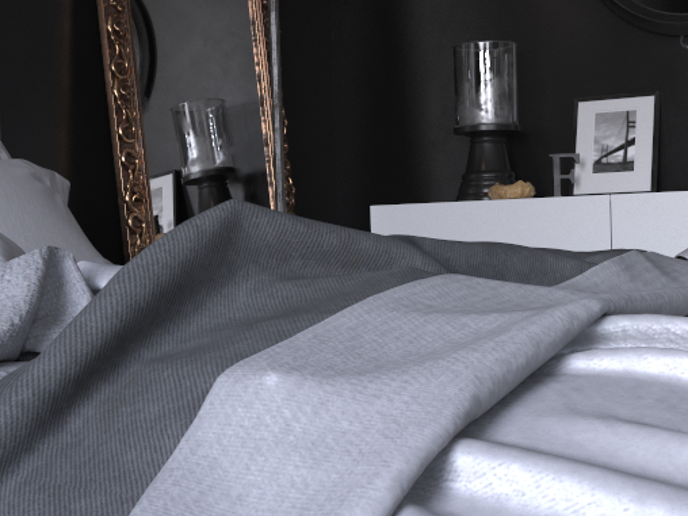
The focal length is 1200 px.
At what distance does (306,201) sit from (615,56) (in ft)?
4.60

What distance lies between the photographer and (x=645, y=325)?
1028 mm

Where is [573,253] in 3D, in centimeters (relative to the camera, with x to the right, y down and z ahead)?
(39, -1, 202)

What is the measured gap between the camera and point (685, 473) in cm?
79

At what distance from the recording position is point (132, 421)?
0.96 metres

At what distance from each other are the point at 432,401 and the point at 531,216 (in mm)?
3368

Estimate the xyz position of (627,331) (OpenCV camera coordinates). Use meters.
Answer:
(0.25, 0.06, 1.03)

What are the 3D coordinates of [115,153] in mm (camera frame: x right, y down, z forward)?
(-736, -336, 3907)

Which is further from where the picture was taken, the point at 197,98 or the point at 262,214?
the point at 197,98

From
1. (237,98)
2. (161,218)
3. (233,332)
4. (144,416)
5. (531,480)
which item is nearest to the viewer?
(531,480)

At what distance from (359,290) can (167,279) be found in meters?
0.18

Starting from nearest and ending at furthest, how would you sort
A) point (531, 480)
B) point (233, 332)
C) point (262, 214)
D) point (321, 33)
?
point (531, 480), point (233, 332), point (262, 214), point (321, 33)

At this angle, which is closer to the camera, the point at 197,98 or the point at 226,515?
the point at 226,515

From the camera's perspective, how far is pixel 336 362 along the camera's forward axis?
36.7 inches

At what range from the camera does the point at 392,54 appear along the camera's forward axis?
16.9 feet

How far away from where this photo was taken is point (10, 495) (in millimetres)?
940

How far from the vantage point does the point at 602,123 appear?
4.64 meters

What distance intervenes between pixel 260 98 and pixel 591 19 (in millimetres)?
1329

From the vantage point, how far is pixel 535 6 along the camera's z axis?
4808mm

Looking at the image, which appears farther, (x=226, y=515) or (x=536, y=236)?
(x=536, y=236)

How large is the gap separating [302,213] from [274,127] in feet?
4.49

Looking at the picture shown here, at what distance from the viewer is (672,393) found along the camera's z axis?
3.00 feet

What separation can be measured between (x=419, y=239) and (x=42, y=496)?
0.59 m
